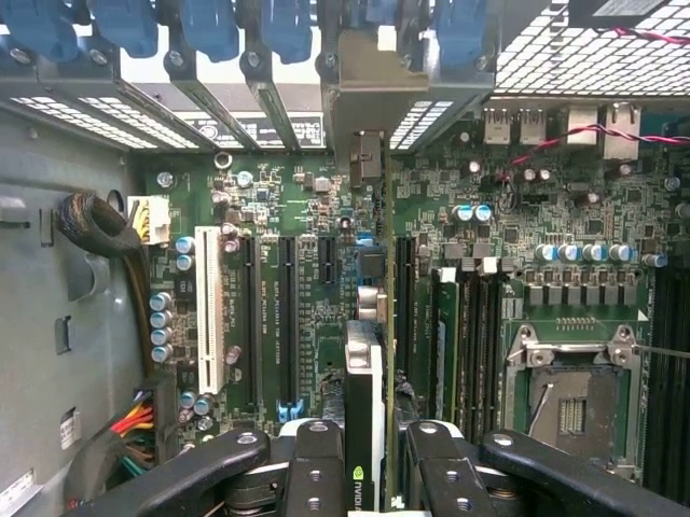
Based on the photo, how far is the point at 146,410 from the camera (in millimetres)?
202

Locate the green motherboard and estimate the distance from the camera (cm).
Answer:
(518, 194), 22.4 cm

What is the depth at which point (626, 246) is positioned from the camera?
222 millimetres

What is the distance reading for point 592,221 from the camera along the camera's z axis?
228mm

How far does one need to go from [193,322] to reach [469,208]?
0.157m

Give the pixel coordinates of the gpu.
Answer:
(366, 377)

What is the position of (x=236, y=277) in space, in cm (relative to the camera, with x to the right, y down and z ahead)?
(-5.7, 0.7, 22.5)

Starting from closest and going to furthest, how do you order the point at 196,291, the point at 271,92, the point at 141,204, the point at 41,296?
the point at 271,92
the point at 41,296
the point at 141,204
the point at 196,291

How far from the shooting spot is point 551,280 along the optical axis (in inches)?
9.03

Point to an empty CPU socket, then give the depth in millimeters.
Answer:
(571, 393), 233 millimeters

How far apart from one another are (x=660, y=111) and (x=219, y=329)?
247mm

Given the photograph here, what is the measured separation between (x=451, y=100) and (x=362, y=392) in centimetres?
9.2

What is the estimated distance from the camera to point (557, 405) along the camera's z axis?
23.4 cm

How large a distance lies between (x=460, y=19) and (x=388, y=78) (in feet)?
0.073

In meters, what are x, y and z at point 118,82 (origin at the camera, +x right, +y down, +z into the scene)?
(-0.062, -0.050, 0.115)

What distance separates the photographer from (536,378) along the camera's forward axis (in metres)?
0.231

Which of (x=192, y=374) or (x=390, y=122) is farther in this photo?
(x=192, y=374)

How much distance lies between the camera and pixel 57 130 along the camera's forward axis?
0.160 metres

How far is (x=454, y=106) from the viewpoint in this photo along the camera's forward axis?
134mm

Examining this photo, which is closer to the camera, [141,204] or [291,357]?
[141,204]
